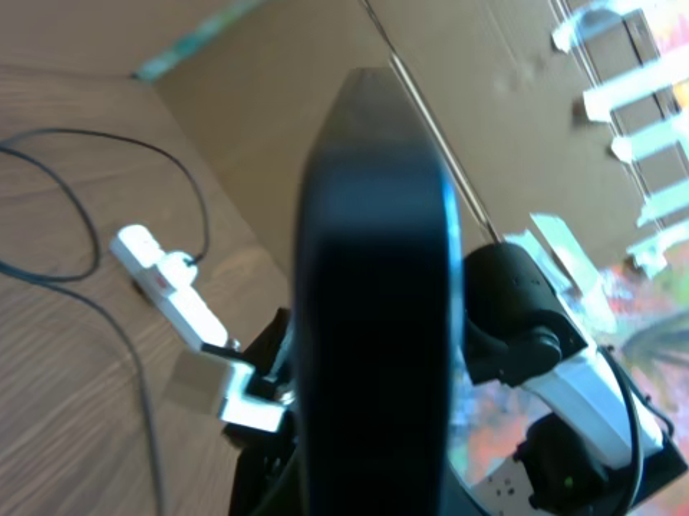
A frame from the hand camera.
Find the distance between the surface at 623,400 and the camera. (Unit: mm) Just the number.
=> 338
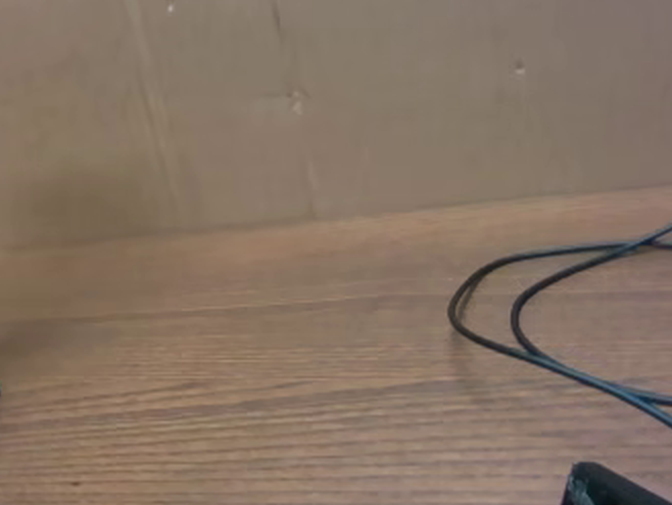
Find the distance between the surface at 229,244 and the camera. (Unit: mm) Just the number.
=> 637
